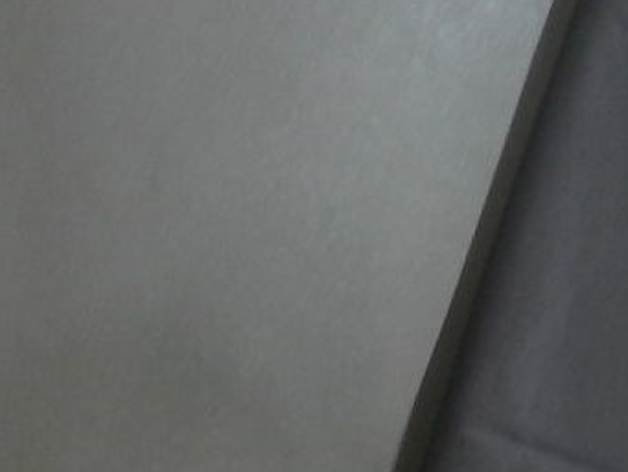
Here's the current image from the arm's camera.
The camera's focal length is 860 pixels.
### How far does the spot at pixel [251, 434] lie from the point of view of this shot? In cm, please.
17.1 cm

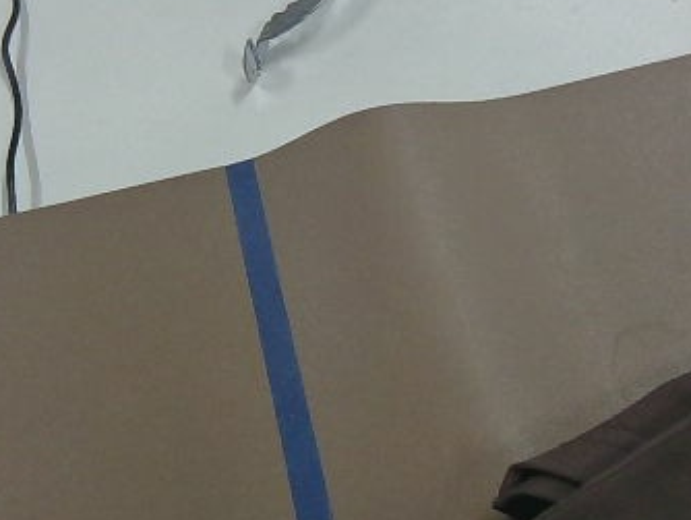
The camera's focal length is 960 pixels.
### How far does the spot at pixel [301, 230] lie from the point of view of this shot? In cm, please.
31.7 cm

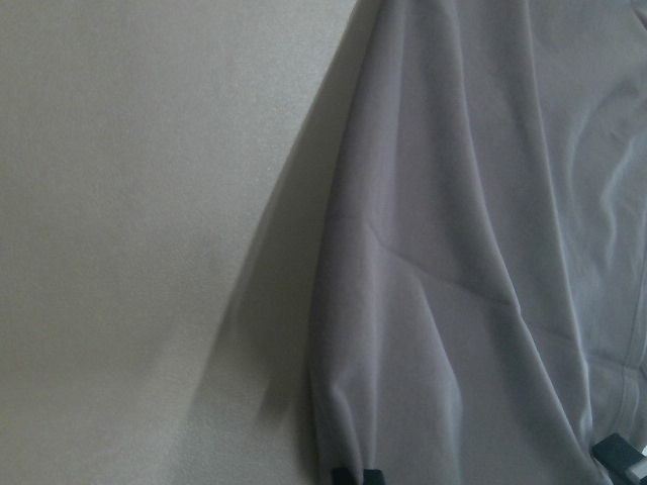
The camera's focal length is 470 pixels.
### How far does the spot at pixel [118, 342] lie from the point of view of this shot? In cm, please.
15.9 cm

